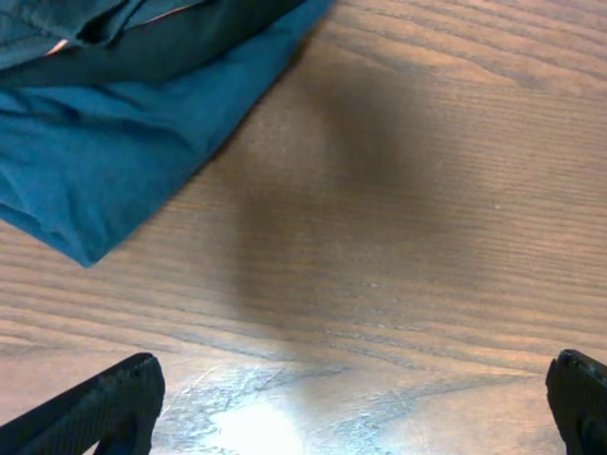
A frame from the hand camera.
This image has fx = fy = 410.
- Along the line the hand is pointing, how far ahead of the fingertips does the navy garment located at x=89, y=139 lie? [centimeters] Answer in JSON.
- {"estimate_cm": 10.3}
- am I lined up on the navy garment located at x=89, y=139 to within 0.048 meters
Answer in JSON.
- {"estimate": false}
